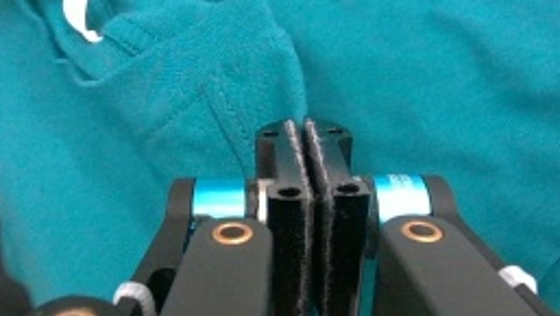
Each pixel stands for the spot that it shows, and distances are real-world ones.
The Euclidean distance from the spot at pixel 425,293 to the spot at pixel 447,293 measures 0.3 centimeters.
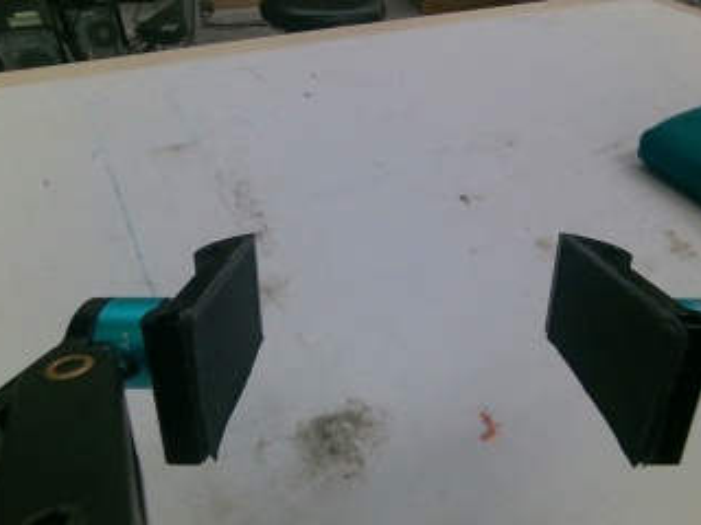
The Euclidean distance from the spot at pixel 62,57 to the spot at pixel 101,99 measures 119.9 centimeters.
